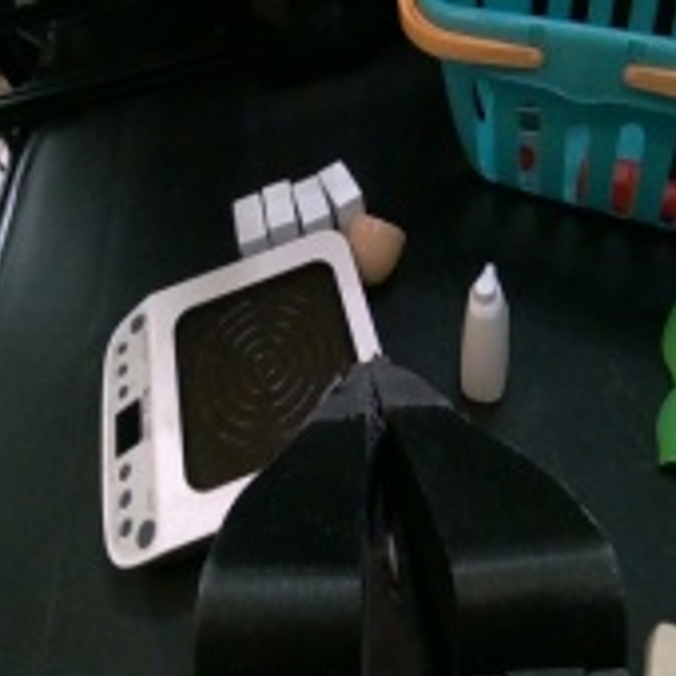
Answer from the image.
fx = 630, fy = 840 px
[request] How far away does point <312, 85> sit from the point where this was shot? Roughly is fine.
[reply] 63 centimeters
[request] Is point <622, 363> nearer to the camera than point <431, 208>, or the other way round?
[reply] point <622, 363>
[request] I want the one farther from the camera, the small white bottle located at <487, 332> or point <546, 244>.
[reply] point <546, 244>
[request] If you measured straight from point <431, 208> to the small white bottle located at <487, 332> with a ruler, what would you get? Roughly is fine.
[reply] 16 centimeters
